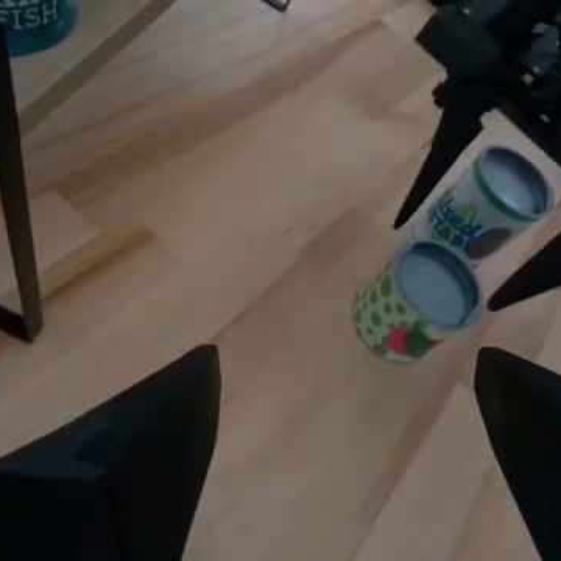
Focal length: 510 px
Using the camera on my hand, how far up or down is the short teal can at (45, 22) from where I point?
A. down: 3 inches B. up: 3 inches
B
